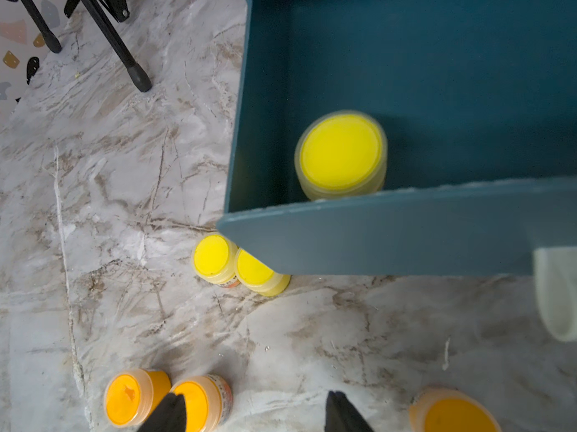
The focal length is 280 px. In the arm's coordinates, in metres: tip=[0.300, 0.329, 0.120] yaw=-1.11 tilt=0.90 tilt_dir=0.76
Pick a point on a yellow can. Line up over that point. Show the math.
Yellow can: pixel (342, 146)
Spot straight below the gripper: (311, 388)
Gap right in the picture ≈ 0.037 m
Gap up in the picture ≈ 0.084 m
Picture right, in the arm's axes = (cos(yaw), sin(yaw)) = (cos(-1.11), sin(-1.11)) = (0.445, -0.896)
Picture up, in the arm's axes = (-sin(yaw), cos(yaw)) = (0.896, 0.445)
Move = gap right · picture right + gap up · picture up = 0.037 · (0.445, -0.896) + 0.084 · (0.896, 0.445) = (0.092, 0.004) m
Goal = tip + move = (0.300, 0.329) + (0.092, 0.004) = (0.392, 0.333) m
Distance to move = √(0.092² + 0.004²) = 0.092 m
Lined up already (within 0.02 m)? 0.092 ≥ 0.02, so no
